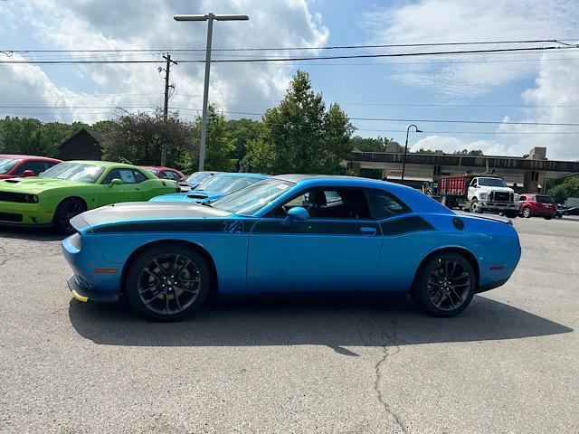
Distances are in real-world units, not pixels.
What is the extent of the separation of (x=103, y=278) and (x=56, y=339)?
624 mm

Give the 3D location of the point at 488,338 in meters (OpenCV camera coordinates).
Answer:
(2.00, 1.22, 4.55)

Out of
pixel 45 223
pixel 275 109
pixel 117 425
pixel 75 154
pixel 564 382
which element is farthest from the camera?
pixel 75 154

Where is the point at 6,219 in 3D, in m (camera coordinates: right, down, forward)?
(-5.17, 0.04, 8.32)

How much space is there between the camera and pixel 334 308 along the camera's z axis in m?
5.17

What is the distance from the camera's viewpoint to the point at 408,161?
56562 mm

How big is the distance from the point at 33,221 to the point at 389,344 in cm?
702

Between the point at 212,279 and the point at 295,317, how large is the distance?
973mm

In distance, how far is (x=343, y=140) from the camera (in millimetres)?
45188

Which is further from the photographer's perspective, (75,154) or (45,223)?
(75,154)

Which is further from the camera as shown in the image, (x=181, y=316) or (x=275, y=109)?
(x=275, y=109)

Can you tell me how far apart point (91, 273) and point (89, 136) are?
7045cm

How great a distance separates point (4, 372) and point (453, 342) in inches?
147

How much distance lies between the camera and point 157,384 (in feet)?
10.1

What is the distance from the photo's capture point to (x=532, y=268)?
882 cm

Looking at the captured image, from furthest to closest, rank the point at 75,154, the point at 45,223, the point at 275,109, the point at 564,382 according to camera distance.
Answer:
the point at 75,154 → the point at 275,109 → the point at 45,223 → the point at 564,382

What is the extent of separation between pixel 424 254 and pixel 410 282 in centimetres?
35

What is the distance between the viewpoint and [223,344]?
12.6 feet

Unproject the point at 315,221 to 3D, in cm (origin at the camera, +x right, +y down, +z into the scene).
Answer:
(26, 5, 459)

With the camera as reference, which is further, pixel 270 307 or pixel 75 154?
pixel 75 154

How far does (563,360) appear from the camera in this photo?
161 inches

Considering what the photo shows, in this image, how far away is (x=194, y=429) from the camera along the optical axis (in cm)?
258

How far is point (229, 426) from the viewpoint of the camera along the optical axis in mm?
2643
